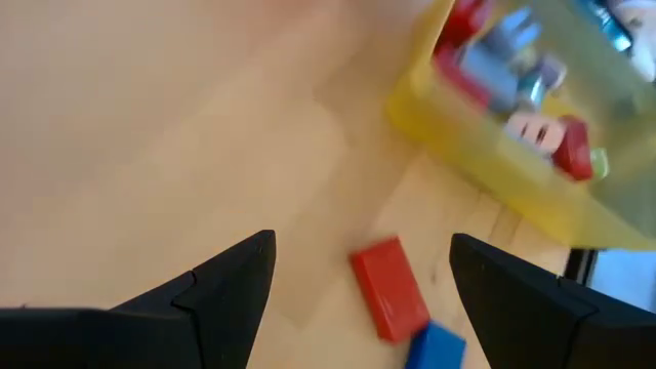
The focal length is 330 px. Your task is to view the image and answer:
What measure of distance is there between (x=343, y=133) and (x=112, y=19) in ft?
0.551

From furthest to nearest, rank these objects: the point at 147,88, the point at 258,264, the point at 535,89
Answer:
the point at 535,89
the point at 147,88
the point at 258,264

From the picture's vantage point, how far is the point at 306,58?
258mm

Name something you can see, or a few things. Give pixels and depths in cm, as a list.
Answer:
- small flat red block (390, 285): 21.8 cm

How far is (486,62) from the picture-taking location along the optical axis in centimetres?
27.2

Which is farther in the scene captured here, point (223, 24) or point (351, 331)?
point (223, 24)

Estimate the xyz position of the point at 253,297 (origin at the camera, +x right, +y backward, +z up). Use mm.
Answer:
(-20, -86, -29)

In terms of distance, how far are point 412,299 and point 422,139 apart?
0.126m

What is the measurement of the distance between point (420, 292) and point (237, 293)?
0.197 meters

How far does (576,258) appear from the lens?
0.321 m

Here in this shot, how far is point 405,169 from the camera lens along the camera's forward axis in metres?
0.269

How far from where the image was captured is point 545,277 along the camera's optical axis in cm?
7.3

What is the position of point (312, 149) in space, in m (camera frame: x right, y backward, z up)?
(-0.014, -0.240, 0.028)

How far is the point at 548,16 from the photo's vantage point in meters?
0.318

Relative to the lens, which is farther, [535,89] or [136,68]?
[535,89]

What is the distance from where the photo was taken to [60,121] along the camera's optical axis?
181 mm

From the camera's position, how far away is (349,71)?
0.272 metres

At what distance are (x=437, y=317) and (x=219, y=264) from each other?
21.0 centimetres
